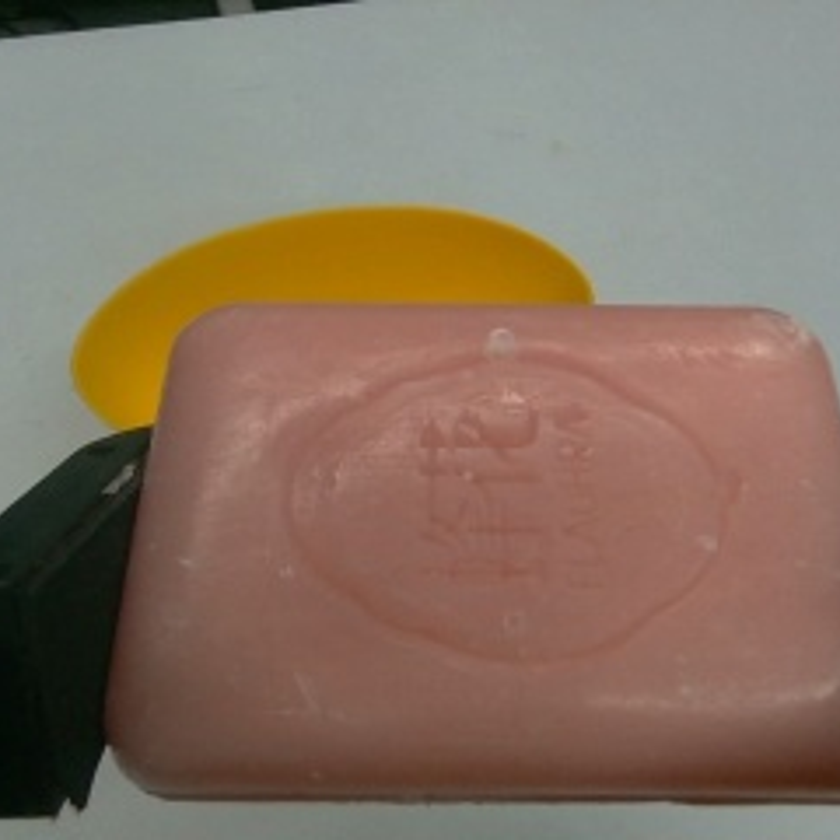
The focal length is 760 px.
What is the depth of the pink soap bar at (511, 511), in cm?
7.5
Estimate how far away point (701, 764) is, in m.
0.066
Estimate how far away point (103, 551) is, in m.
0.072
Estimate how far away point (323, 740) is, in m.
0.066
